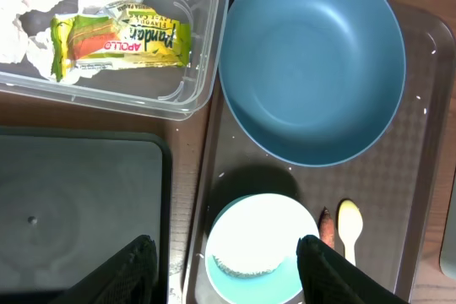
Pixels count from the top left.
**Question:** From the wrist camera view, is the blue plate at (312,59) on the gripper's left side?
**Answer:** No.

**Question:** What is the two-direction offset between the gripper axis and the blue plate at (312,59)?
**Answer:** Right by 10.0 centimeters, up by 3.0 centimeters.

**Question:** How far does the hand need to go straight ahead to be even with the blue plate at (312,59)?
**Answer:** 26.1 centimeters.

